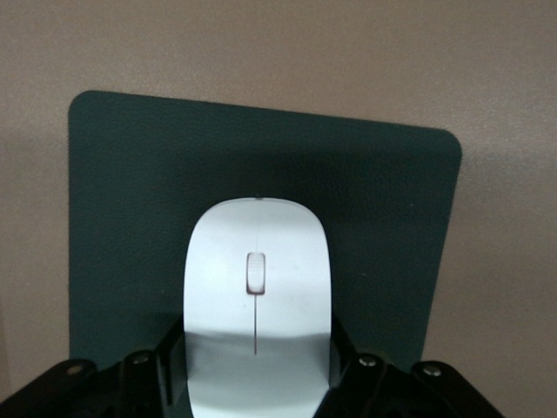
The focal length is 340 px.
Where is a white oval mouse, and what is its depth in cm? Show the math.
Position in the image: (258, 276)
Endpoints: (184, 308), (331, 308)
Apparent size = 331 − 184 = 147 px
True size ≈ 5.9 cm
Depth = focal length × true size ÷ apparent size = 340 × 5.9 ÷ 147 = 13.6 cm
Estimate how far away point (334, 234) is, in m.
0.15
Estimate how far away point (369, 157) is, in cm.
14.5
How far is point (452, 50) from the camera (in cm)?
14.0
